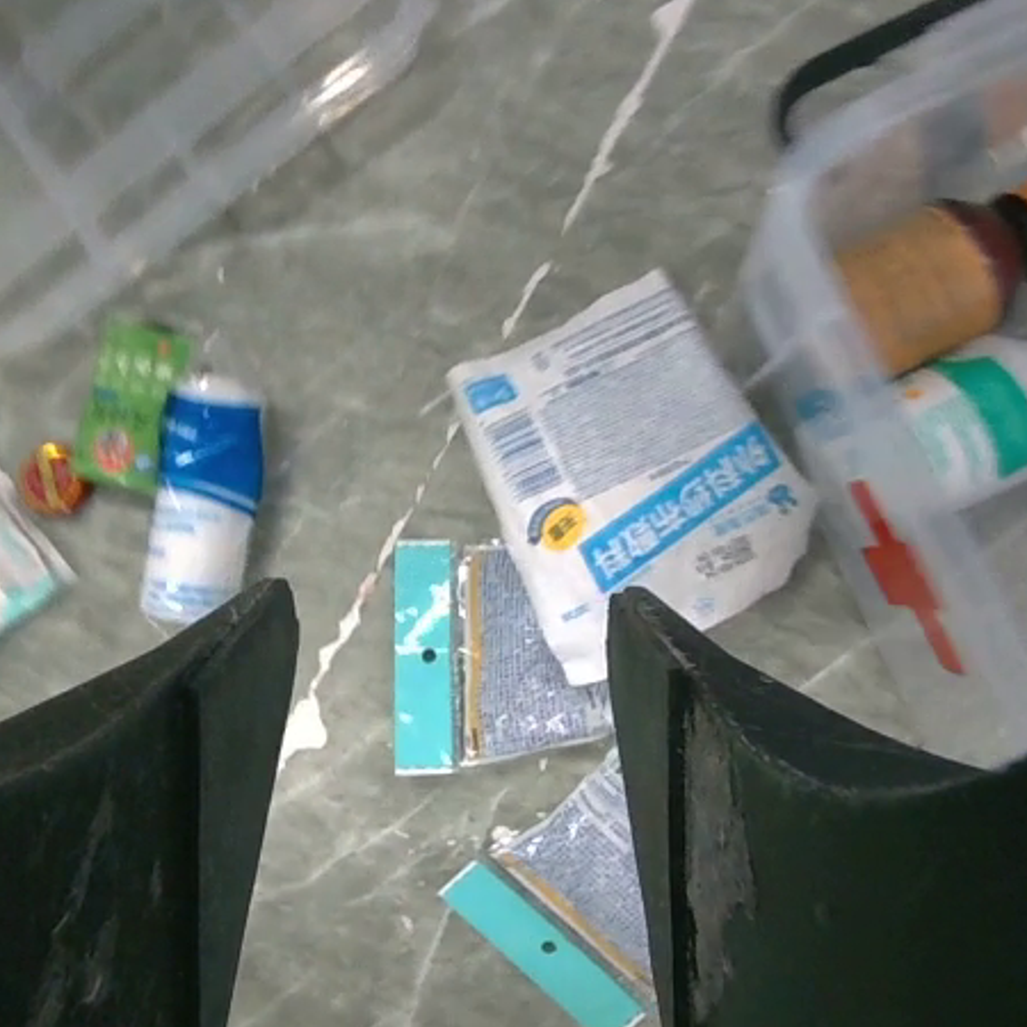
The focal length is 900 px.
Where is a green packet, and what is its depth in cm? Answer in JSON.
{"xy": [140, 357], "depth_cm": 31.2}
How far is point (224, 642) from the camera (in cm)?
11.3
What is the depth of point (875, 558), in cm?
26.0
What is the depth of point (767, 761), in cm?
7.3
